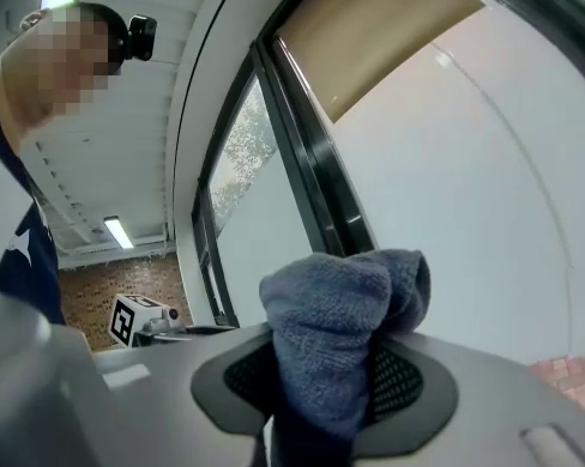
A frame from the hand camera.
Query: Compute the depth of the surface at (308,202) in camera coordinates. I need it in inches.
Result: 22.2 in
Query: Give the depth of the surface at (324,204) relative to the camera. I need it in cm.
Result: 53.1 cm
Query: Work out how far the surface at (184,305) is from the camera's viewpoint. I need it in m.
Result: 3.196 m
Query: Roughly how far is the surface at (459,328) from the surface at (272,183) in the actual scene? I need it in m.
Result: 0.917 m
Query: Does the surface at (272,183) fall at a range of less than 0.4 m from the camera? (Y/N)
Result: N
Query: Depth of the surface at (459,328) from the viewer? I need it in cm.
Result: 28.5 cm
